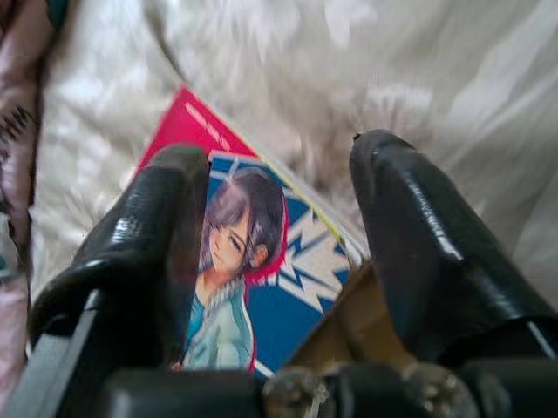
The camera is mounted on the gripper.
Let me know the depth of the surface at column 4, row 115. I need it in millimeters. Looking through the camera, the surface at column 4, row 115 is about 398 mm away.
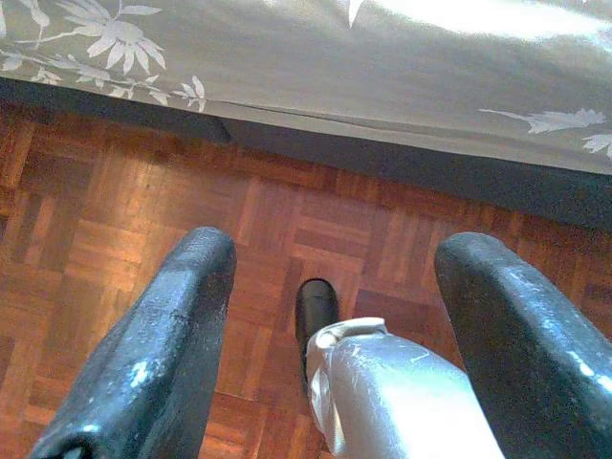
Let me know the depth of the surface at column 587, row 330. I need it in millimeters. Looking through the camera, the surface at column 587, row 330 is about 61 mm away.
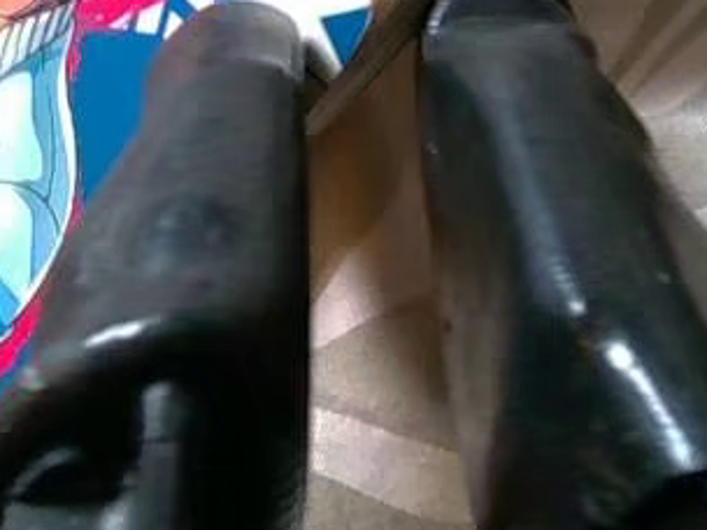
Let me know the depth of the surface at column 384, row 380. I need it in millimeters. Looking through the camera, the surface at column 384, row 380 is about 116 mm away.
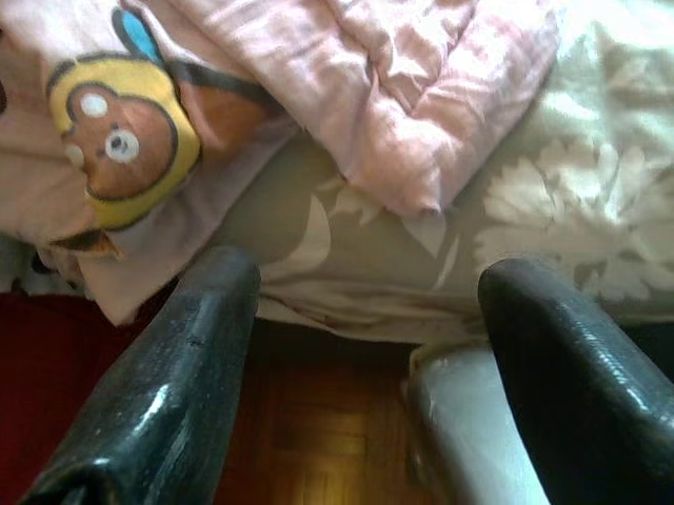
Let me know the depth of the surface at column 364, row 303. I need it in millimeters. Looking through the camera, the surface at column 364, row 303 is about 318 mm away.
